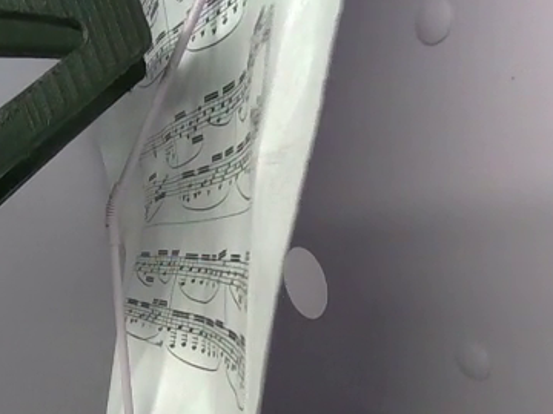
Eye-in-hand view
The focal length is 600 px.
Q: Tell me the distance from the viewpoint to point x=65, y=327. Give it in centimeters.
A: 68.8 cm
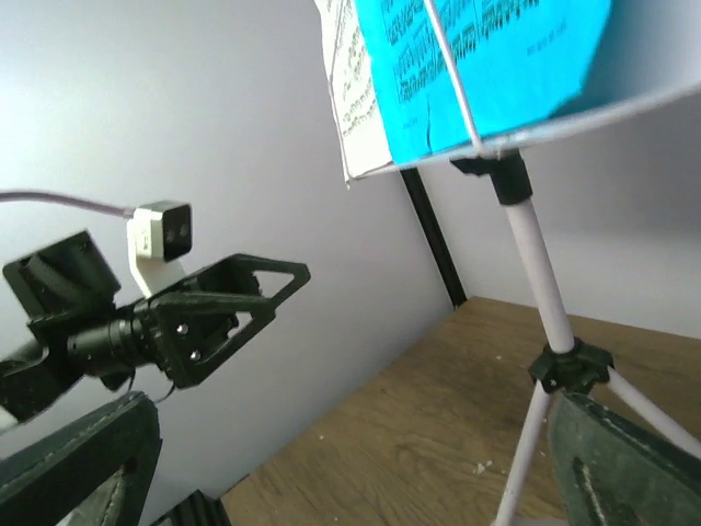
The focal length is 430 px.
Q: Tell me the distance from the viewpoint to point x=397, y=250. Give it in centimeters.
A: 101.7 cm
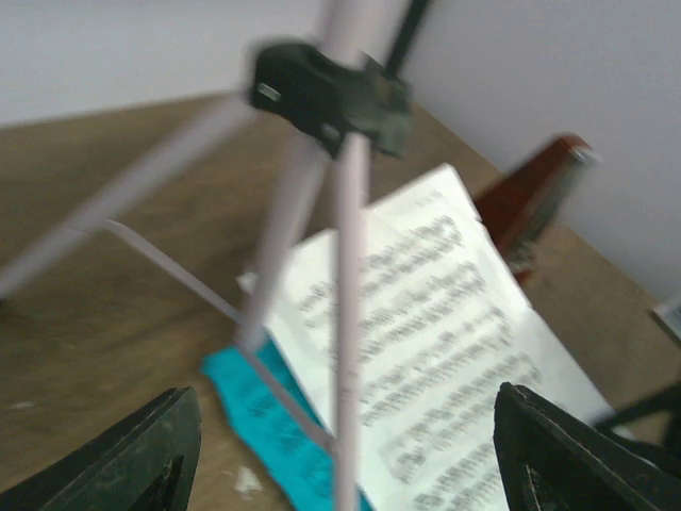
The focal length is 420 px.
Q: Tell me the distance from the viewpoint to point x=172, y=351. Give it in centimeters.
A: 34.8 cm
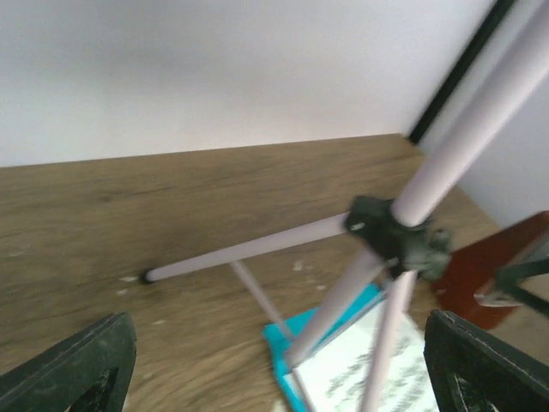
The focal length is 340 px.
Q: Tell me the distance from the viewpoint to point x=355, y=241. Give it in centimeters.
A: 57.3 cm
